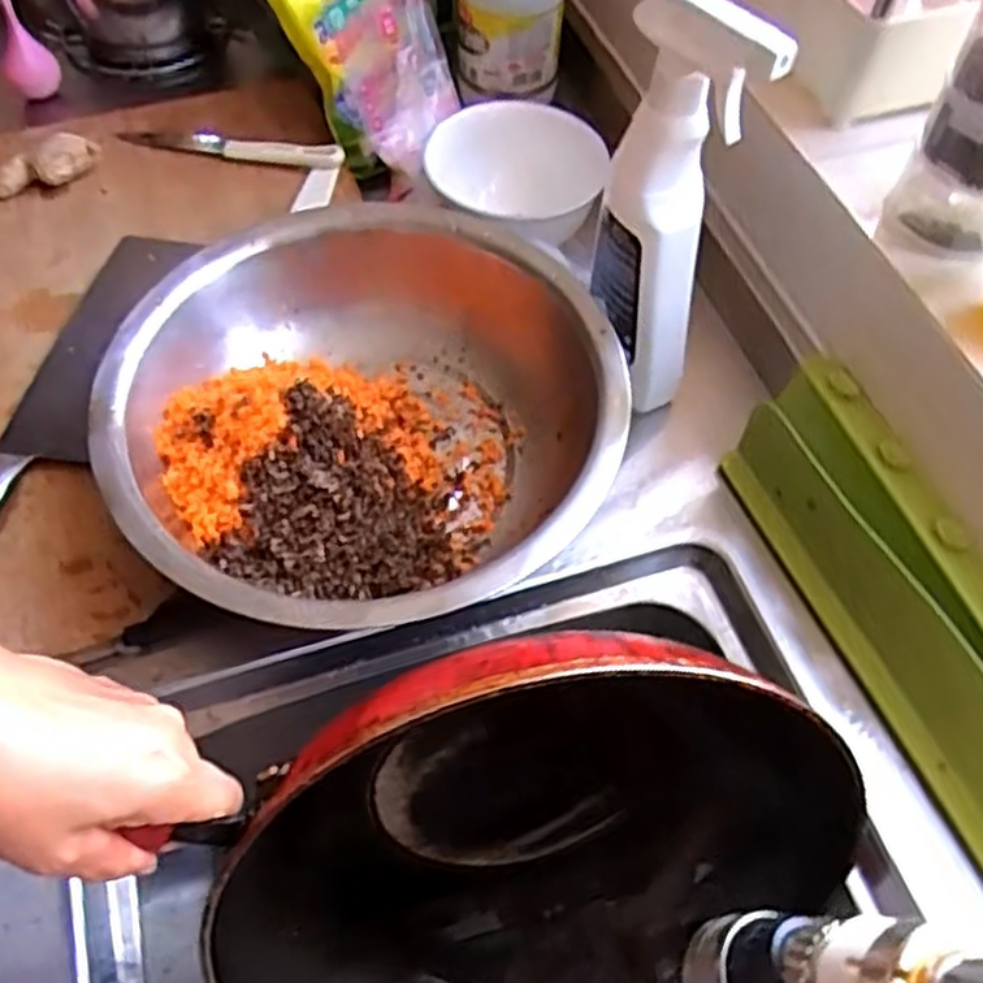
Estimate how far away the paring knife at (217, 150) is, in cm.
75.2
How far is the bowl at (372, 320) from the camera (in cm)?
55.3
